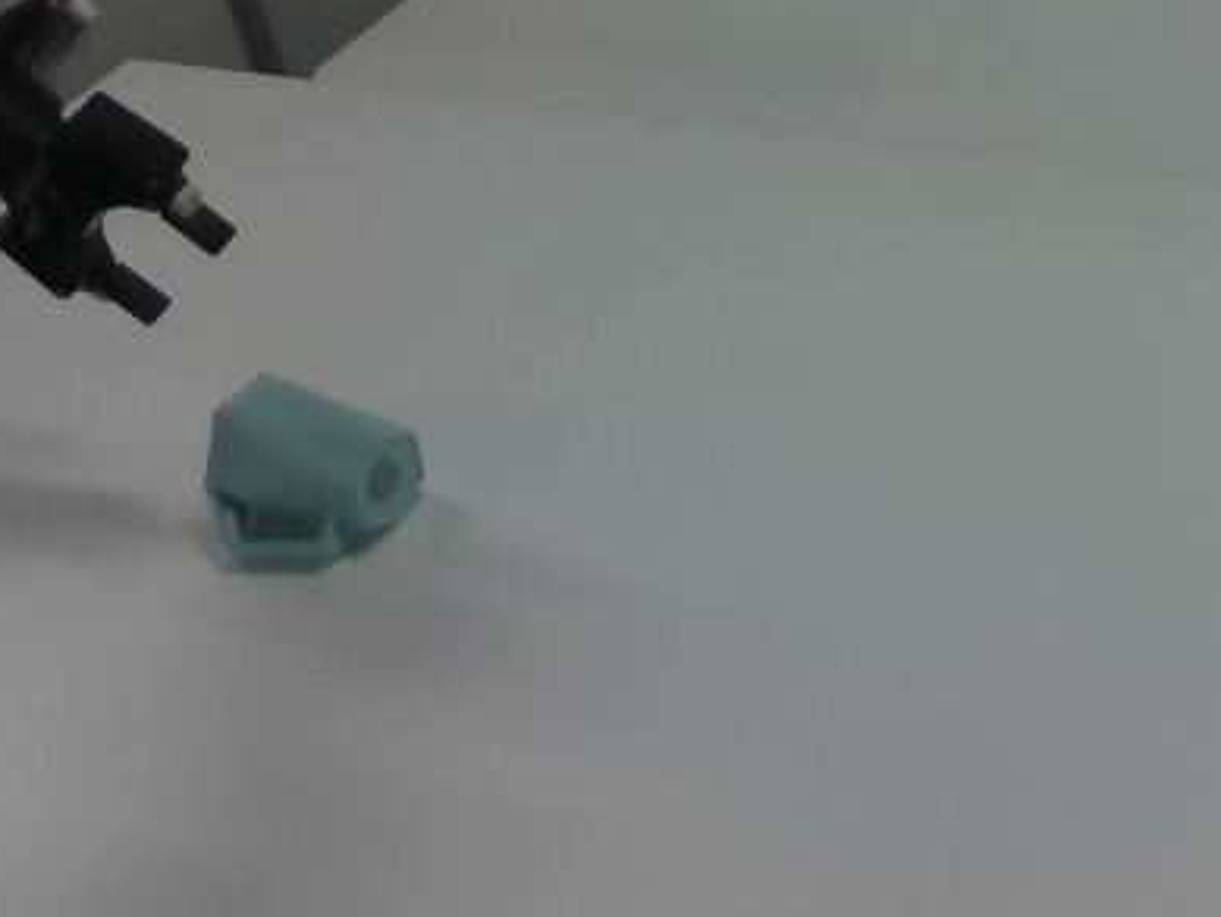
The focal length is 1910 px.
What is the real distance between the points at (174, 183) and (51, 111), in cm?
7.7
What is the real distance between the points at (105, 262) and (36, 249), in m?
0.039
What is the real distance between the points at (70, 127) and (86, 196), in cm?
4.7
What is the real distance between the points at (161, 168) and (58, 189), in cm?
6.6
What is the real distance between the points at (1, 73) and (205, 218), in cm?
13.2
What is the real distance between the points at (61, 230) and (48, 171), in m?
0.044
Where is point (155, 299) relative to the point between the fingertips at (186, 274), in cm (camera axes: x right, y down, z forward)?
-2.9, 1.5, 2.8
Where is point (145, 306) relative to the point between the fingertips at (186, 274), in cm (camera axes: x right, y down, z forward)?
-3.2, 1.9, 2.3
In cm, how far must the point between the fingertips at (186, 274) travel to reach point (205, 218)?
5.6
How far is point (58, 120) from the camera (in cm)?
105.2
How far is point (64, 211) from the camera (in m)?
1.079
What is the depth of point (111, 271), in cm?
112.3
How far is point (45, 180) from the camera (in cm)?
105.4
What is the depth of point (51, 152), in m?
1.048
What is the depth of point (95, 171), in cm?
106.2
